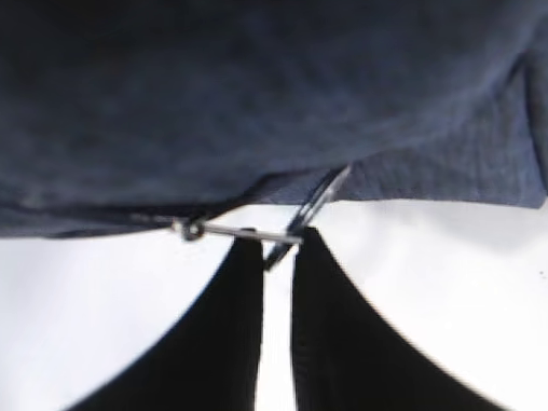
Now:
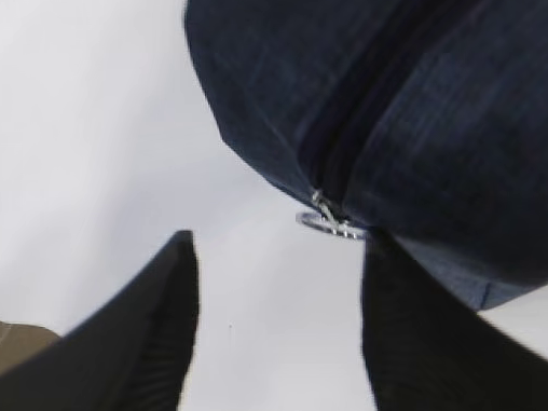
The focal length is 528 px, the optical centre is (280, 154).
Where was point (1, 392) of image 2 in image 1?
on the gripper
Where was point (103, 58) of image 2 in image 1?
out of view
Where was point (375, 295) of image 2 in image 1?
on the gripper
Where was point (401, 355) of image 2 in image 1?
on the gripper
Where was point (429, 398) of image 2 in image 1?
on the gripper
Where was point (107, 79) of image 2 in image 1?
out of view
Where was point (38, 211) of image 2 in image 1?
out of view
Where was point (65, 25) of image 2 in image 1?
out of view
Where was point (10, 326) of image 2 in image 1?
out of view
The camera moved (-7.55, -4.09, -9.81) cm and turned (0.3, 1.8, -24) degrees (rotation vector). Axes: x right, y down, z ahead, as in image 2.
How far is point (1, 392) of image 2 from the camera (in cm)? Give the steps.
In image 1: it moves with the camera, so can't triangulate
Depth by eye ≈ 6.3 cm
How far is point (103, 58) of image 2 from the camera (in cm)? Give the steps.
In image 1: out of view, so can't triangulate
Depth by eye ≈ 38.7 cm
